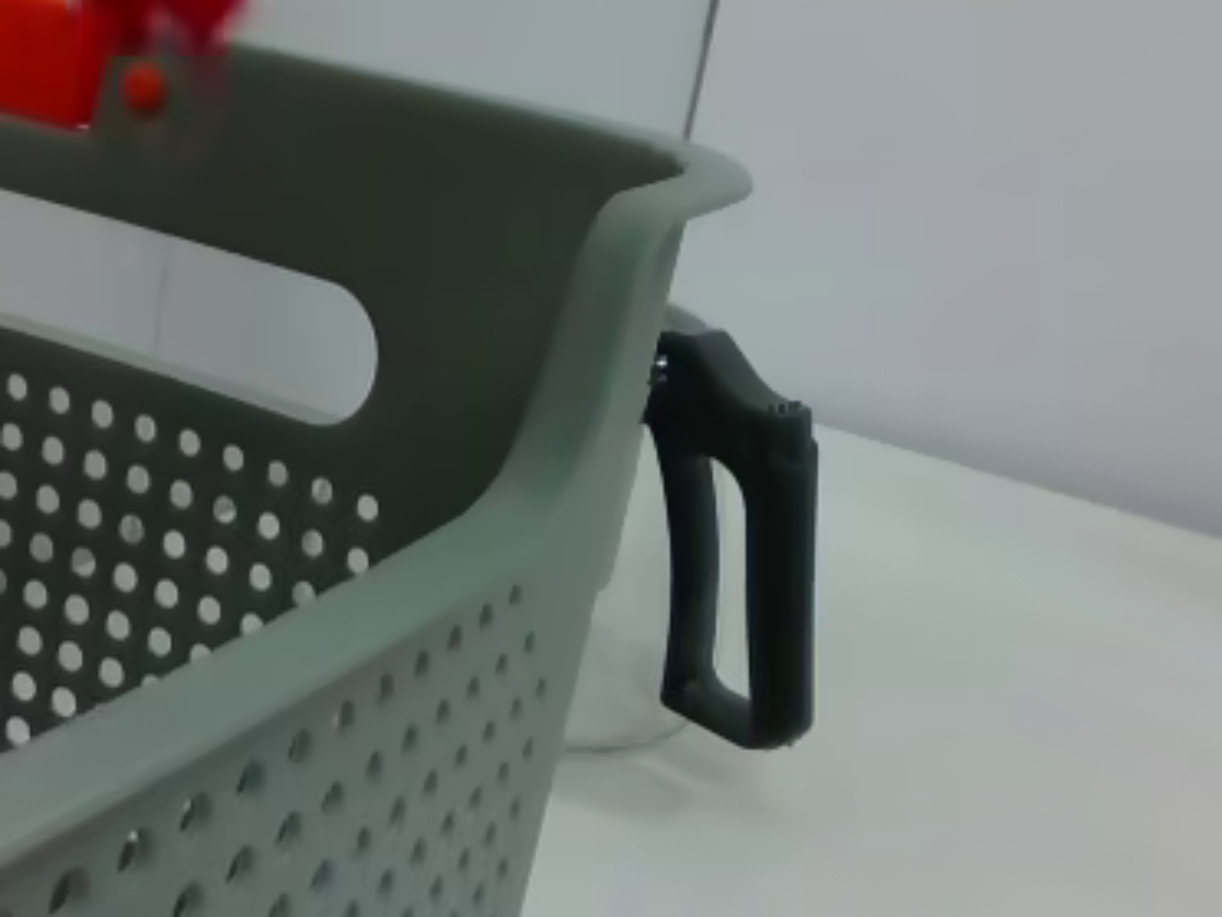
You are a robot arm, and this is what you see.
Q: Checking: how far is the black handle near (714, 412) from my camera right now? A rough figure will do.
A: Approx. 50 centimeters.
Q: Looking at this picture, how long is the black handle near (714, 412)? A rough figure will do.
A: Approx. 10 centimeters.
